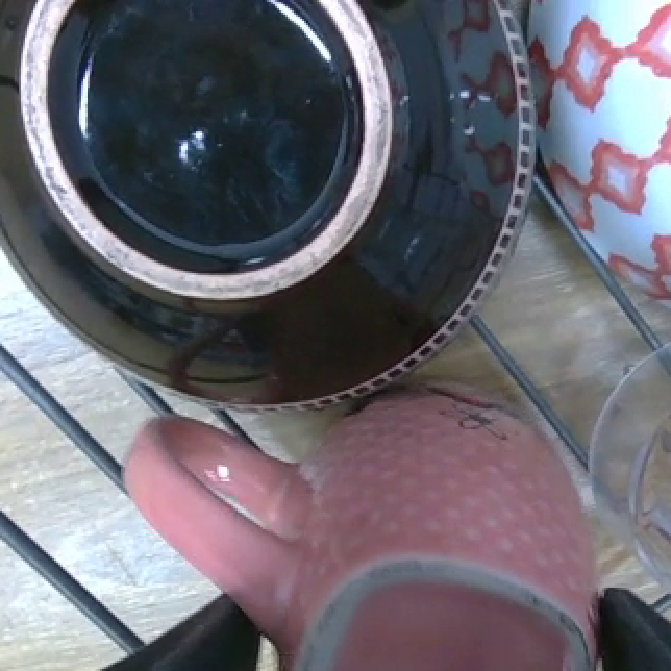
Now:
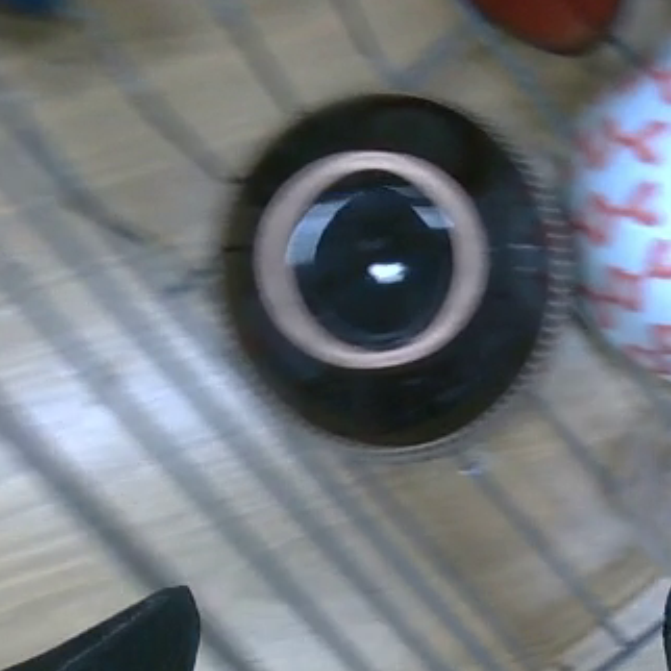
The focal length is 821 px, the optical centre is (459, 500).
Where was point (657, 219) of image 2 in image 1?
out of view
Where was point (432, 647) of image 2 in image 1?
hidden
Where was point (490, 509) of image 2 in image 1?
hidden
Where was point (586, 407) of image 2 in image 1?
[543, 336]
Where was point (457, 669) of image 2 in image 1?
hidden
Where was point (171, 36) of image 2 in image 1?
out of view
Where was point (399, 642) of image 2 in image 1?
hidden
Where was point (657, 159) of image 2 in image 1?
out of view
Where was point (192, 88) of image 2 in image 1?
out of view
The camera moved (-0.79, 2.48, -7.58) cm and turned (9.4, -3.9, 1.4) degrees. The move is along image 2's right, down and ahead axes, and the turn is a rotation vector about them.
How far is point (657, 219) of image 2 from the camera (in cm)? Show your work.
In image 1: out of view, so can't triangulate
Depth by eye ~ 21.7 cm
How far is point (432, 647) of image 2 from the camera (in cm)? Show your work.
In image 1: hidden, so can't triangulate
Depth by eye ~ 31.0 cm
